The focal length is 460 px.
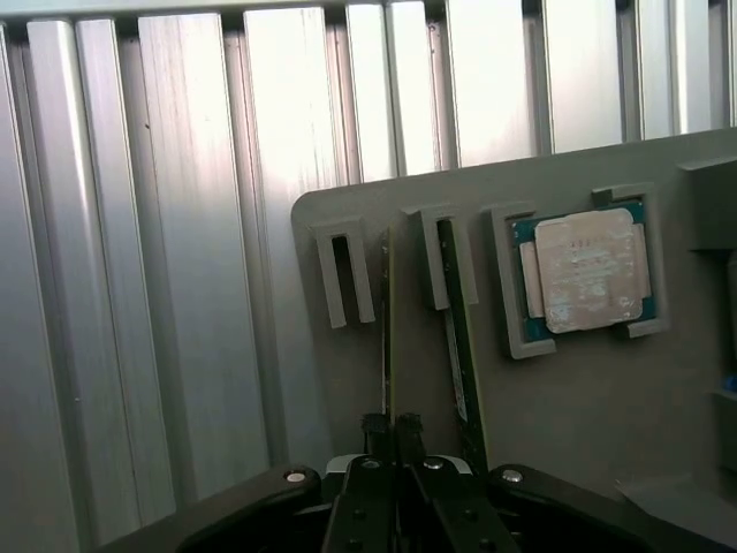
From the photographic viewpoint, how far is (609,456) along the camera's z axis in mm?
187

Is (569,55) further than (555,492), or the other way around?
(569,55)

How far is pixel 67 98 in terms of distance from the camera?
172 mm

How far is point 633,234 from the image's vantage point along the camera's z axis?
168mm

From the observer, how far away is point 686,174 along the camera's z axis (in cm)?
18.1

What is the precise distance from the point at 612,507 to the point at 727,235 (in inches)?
5.34

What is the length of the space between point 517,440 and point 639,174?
118mm

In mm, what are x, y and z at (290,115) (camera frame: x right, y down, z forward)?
(-30, -66, 179)

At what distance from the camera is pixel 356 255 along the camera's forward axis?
0.504ft

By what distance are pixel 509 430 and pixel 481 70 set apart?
0.146 meters

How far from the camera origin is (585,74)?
186 millimetres

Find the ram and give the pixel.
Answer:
(388, 328)

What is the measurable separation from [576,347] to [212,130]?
0.168 metres

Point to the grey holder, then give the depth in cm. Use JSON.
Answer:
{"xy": [576, 462], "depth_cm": 18.6}

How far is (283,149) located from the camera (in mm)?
179

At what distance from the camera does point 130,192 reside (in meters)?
0.176

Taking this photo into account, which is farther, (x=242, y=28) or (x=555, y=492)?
(x=242, y=28)

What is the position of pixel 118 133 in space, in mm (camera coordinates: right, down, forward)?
(-97, -58, 175)

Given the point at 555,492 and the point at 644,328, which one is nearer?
the point at 555,492
